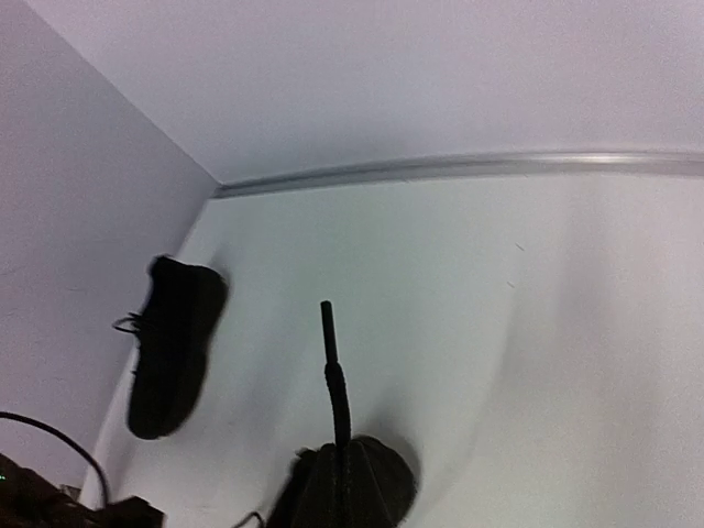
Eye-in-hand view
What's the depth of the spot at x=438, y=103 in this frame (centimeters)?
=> 43.0 cm
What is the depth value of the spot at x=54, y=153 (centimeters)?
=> 52.3 cm
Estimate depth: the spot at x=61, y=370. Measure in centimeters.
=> 54.8 cm
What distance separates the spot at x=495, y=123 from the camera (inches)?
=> 16.6 in
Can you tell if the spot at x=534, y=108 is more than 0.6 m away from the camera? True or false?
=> false
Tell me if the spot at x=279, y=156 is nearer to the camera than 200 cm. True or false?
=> true
